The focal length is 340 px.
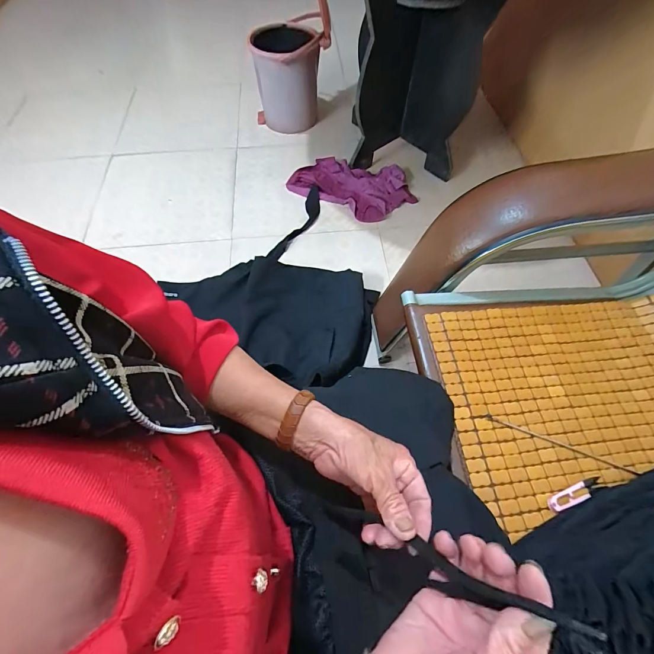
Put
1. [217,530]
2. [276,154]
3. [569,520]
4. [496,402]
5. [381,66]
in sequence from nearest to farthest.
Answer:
[217,530] < [569,520] < [496,402] < [381,66] < [276,154]

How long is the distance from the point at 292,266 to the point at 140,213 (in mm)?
659

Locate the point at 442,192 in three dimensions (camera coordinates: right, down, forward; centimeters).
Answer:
(42.7, -49.7, 124.6)

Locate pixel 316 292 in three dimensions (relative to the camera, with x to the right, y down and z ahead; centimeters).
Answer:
(-3.2, -10.0, 98.6)

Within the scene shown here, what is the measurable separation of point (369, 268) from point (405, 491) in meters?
0.850

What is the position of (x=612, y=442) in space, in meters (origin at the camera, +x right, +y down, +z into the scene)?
(0.444, 0.180, 0.522)

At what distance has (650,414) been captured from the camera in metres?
0.546

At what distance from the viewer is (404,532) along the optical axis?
260 mm

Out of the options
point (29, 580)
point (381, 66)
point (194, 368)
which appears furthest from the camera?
point (381, 66)

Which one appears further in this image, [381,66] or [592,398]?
[381,66]

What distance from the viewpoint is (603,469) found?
50.1cm

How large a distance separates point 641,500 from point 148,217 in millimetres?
1506

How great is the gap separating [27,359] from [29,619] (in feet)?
0.304

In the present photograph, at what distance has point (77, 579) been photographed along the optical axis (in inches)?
5.38

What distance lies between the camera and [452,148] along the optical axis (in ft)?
3.917

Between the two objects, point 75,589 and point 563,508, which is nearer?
point 75,589

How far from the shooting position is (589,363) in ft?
1.923

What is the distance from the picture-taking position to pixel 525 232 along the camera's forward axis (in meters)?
0.533

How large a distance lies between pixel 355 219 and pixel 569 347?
31.69 inches

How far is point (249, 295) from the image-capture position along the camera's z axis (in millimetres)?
943

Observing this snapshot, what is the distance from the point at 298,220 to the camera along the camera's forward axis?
1.215 meters

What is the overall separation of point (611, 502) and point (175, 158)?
5.193 ft
